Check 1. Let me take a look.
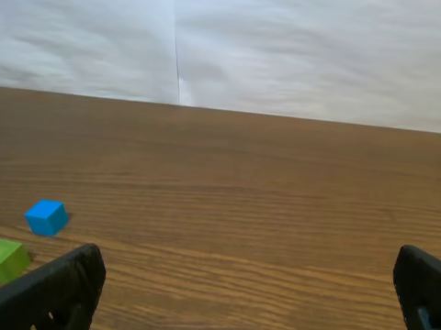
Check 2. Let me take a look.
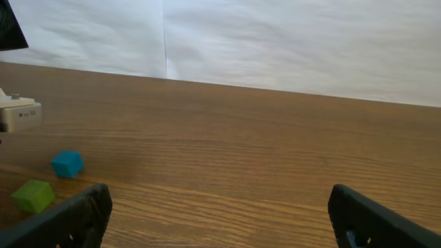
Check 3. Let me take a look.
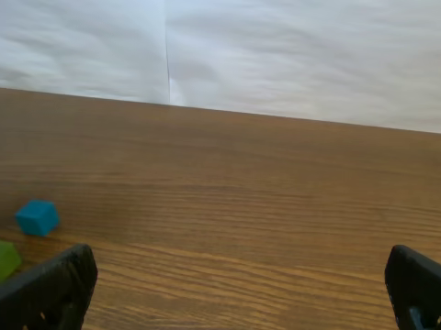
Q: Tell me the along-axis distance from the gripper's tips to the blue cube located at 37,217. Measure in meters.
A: about 0.174 m
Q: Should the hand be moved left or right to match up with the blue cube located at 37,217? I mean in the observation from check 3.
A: left
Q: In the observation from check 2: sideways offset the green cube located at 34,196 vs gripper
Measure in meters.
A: 0.216 m to the left
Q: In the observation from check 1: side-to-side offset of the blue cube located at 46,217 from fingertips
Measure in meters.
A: 0.215 m to the left
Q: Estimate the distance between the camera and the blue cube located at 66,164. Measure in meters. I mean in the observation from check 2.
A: about 0.312 m
